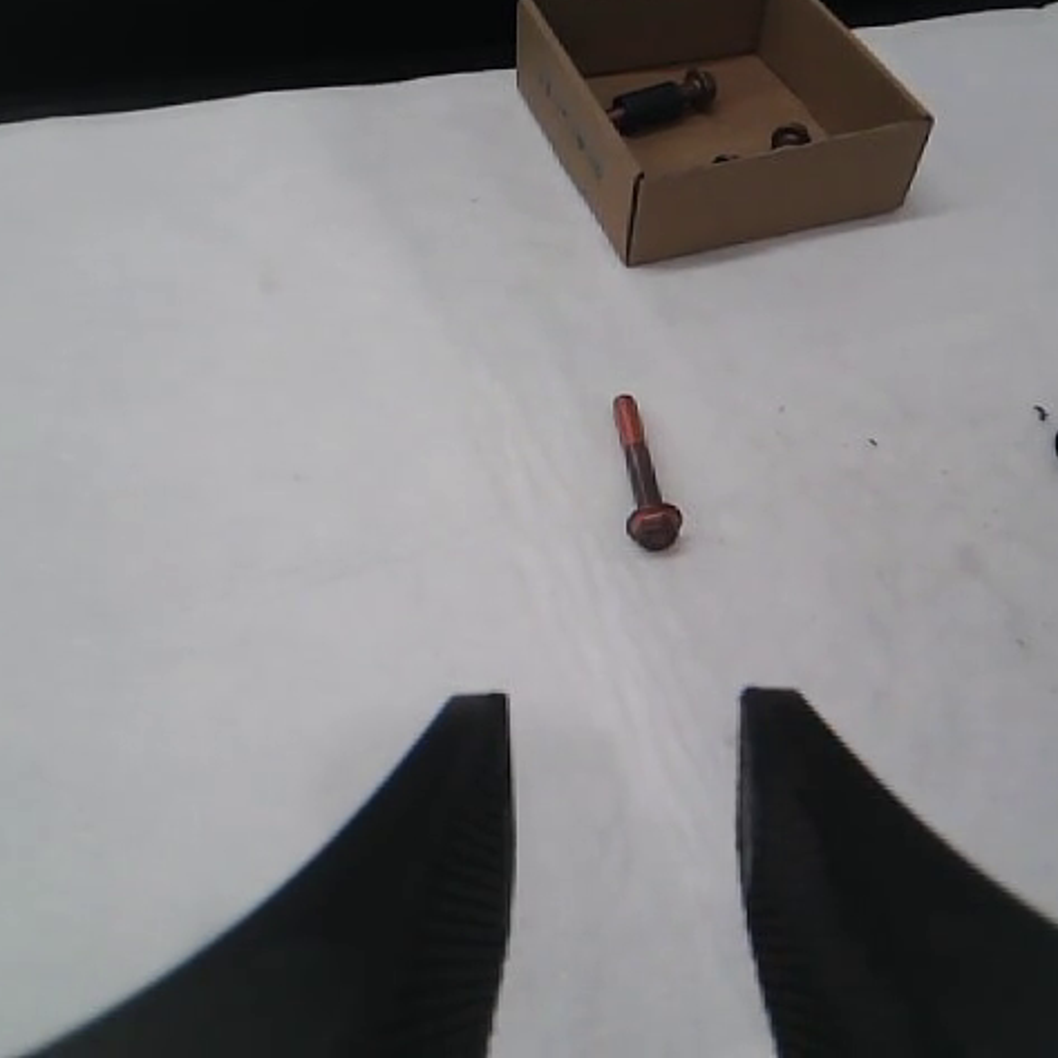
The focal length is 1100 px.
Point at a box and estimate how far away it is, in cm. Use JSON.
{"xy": [777, 197], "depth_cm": 49.6}
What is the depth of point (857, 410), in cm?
45.1
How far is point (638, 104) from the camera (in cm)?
55.1
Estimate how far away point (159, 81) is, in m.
0.553
